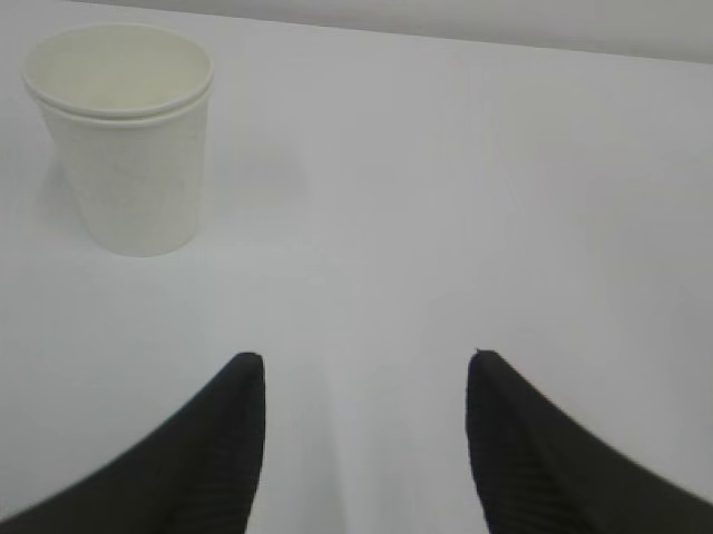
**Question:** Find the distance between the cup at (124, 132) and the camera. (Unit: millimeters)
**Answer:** 204 millimeters

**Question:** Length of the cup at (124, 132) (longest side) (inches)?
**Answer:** 3.9 inches

